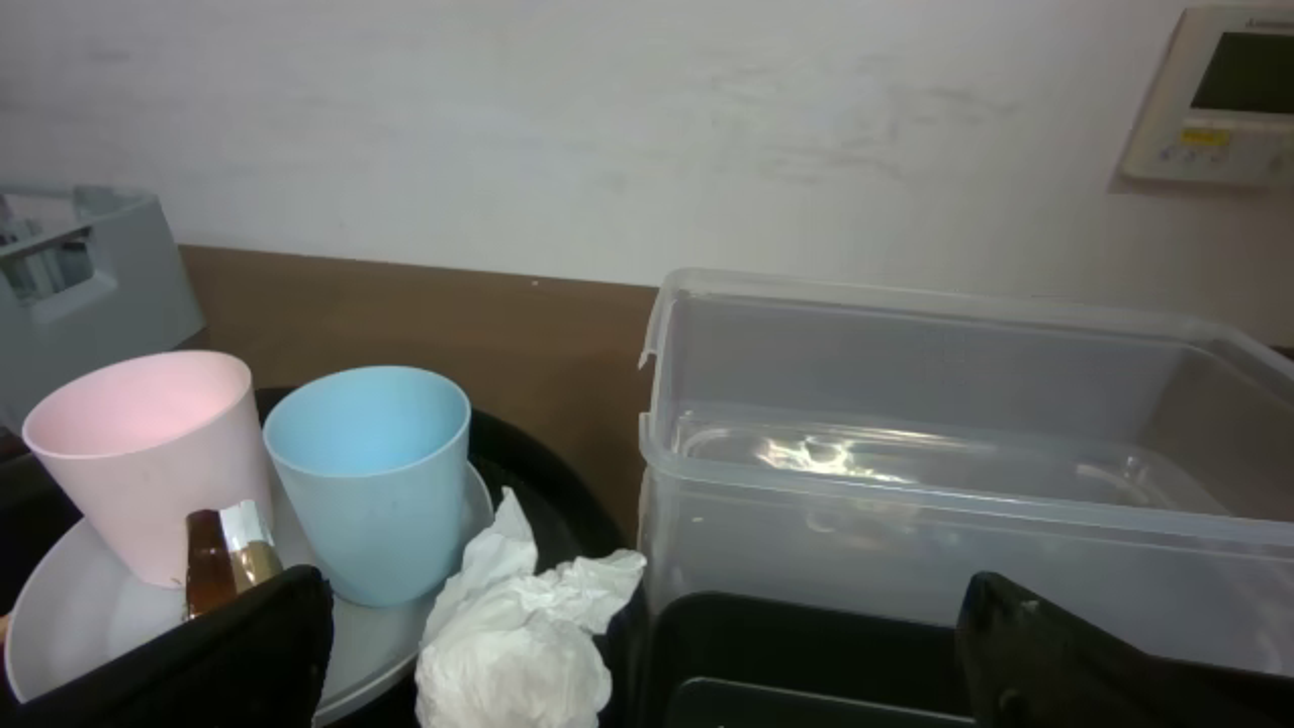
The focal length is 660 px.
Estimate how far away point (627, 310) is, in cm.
57.7
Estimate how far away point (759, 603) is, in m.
0.249
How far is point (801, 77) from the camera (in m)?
0.528
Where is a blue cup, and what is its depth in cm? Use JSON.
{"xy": [366, 433], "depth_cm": 29.4}
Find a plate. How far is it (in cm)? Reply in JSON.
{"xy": [91, 613], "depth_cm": 26.9}
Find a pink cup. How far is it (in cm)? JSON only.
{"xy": [114, 423], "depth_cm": 27.7}
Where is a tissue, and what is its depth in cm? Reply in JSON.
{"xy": [510, 674], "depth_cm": 22.1}
